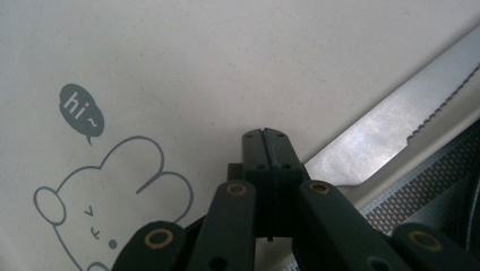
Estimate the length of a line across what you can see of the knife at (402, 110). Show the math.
Real size ~ 2.0 cm
Edges: (389, 95), (419, 130)
Size in the image = sqrt((419 - 389)**2 + (130 - 95)**2) = 46 px
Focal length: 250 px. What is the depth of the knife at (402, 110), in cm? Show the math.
Distance from the camera = focal length * real size / size in the image = 250 * 2.0 / 46 = 10.9 cm
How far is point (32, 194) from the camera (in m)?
0.127
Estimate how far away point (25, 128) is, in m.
0.129
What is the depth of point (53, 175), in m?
0.126
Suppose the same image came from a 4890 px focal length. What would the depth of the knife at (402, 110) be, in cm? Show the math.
Distance from the camera = focal length * real size / size in the image = 4890 * 2.0 / 46 = 212.6 cm
